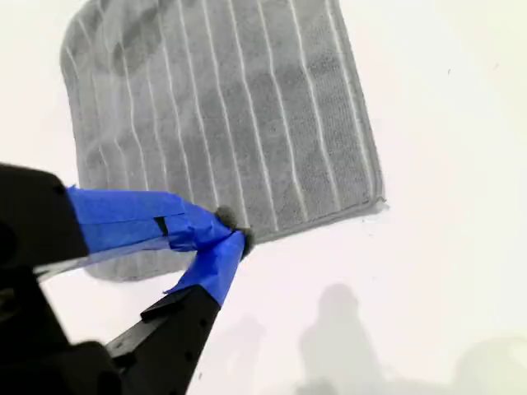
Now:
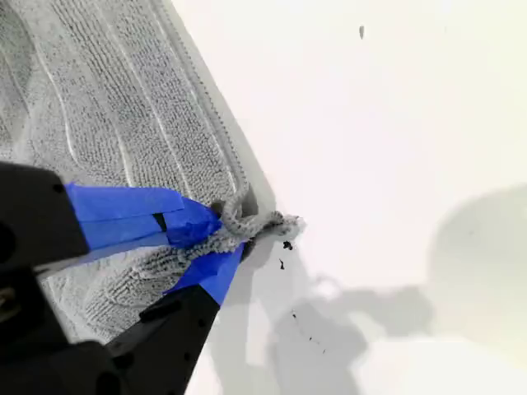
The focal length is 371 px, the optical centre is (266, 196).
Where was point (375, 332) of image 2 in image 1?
[411, 281]
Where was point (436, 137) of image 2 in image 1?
[481, 167]
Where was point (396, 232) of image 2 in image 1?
[442, 218]
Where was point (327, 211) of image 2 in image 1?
[401, 198]
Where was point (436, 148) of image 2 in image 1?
[479, 173]
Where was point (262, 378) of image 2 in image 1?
[318, 305]
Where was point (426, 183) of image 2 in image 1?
[468, 191]
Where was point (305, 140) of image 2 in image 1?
[400, 152]
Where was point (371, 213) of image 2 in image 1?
[430, 204]
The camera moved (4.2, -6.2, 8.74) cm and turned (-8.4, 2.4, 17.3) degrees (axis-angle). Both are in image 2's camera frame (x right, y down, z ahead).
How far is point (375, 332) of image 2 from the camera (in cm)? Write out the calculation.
Match in image 1: (411, 281)
Lens distortion: small
Corrected for the turn = (411, 281) rotated by (8.4, -2.4, -17.3) degrees = (402, 182)
Parallax in y = 182 − 332 = -150 px
Pixels from centre = 182 − 196 = -14 px
Depth = (focal length × move down − pixels from centre × move ahead) ÷ parallax = (371 × (-6.2) − (-14) × 8.74) ÷ (-150) = (-2300.2 − (-122.36)) ÷ (-150) = -2177.84 ÷ (-150) = 14.5 cm
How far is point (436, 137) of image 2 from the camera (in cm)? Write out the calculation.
Match in image 1: (481, 167)
Lens distortion: small
Corrected for the turn = (481, 167) rotated by (8.4, -2.4, -17.3) degrees = (441, 51)
Parallax in y = 51 − 137 = -86 px
Pixels from centre = 51 − 196 = -145 px
Depth = (focal length × move down − pixels from centre × move ahead) ÷ parallax = (371 × (-6.2) − (-145) × 8.74) ÷ (-86) = (-2300.2 − (-1267.3)) ÷ (-86) = -1032.9 ÷ (-86) = 12.0 cm
